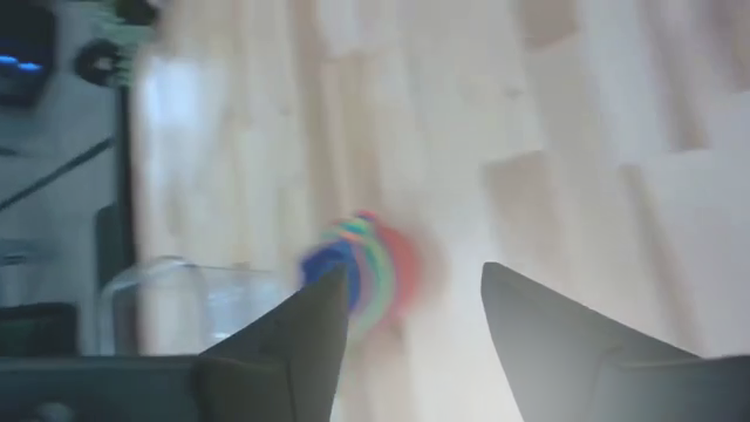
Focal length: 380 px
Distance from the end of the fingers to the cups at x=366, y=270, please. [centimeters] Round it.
16 cm

